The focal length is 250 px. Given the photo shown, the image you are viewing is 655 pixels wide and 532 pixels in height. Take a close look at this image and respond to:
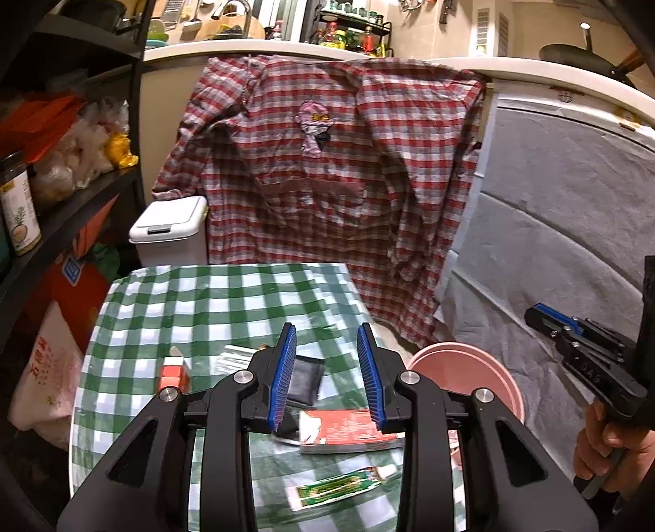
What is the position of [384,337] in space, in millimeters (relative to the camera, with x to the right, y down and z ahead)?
(182, 232, 785)

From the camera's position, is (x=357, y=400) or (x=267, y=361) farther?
(x=357, y=400)

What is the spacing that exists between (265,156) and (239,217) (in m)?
0.222

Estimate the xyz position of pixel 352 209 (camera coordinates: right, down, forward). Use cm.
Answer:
(6.5, -15.2, 65.7)

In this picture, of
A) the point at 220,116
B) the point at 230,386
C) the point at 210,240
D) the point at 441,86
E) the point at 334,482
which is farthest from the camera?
the point at 210,240

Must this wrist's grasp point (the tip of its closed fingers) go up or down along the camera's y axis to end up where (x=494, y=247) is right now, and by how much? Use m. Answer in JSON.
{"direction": "up", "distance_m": 0.072}

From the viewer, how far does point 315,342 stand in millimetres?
350

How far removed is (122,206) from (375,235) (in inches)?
30.94

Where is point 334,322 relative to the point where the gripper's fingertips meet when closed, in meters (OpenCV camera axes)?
(0.010, 0.052, 0.257)

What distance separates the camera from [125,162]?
0.499m

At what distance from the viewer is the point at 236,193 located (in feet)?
2.382

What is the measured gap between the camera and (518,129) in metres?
0.325

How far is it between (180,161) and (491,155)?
2.563 feet

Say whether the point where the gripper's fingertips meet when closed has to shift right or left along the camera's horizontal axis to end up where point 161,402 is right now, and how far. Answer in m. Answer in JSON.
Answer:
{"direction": "left", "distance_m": 0.052}

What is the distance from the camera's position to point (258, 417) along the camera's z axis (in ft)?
0.208

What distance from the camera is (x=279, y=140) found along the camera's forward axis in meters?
0.625

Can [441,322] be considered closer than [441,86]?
No

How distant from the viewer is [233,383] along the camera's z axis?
0.072 metres

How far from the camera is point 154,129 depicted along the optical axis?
527mm

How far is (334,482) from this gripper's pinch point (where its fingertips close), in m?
0.192

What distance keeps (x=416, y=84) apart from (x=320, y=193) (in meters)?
0.387

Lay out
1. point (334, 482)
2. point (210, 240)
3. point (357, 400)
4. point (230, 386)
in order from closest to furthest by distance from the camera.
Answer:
point (230, 386) → point (334, 482) → point (357, 400) → point (210, 240)

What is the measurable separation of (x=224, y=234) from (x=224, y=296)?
410mm

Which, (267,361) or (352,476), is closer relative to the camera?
(267,361)

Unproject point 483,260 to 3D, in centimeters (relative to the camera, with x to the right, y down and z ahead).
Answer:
(32.4, -1.2, 45.5)

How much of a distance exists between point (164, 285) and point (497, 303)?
0.639 metres

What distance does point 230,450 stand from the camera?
0.156ft
